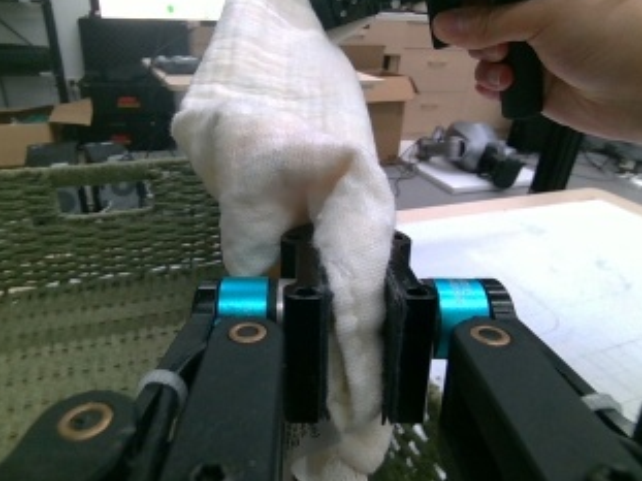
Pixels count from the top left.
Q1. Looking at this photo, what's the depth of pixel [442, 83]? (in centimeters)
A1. Its depth is about 309.8 centimeters.

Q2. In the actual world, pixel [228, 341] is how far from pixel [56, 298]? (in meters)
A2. Somewhere around 0.389 meters.

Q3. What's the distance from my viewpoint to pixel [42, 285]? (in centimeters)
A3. Looks like 39.5 centimeters.

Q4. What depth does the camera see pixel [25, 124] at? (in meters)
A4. Roughly 2.100 meters.

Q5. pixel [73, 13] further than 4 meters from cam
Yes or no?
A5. no

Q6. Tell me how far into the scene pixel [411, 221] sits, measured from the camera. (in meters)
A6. Roughly 0.608 meters from the viewpoint.

